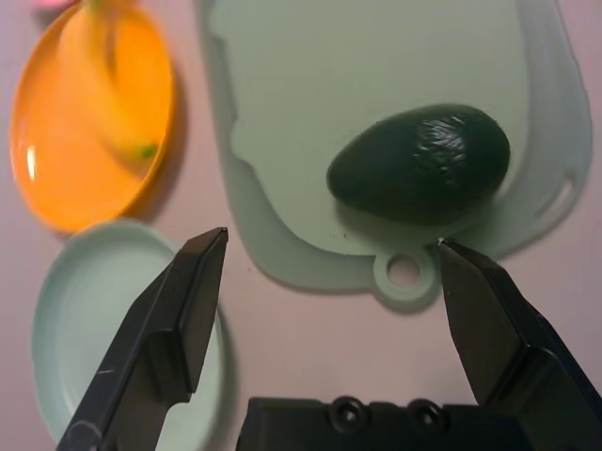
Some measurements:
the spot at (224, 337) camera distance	0.272 meters
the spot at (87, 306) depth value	0.319 meters
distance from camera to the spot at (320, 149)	0.247 meters
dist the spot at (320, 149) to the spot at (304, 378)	0.152 meters
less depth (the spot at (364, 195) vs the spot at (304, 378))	the spot at (364, 195)
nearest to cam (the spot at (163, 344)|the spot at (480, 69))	the spot at (163, 344)
